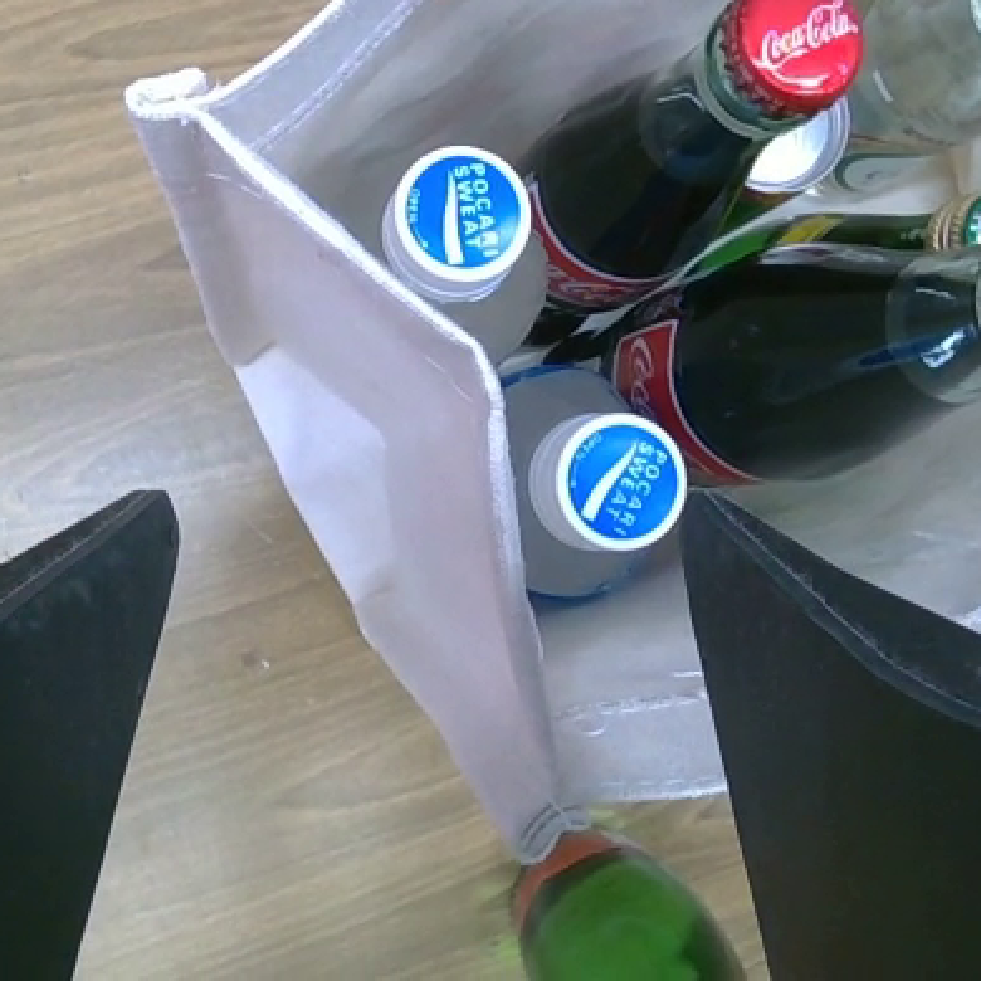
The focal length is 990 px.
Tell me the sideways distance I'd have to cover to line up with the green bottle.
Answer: That's 5.9 cm to the right.
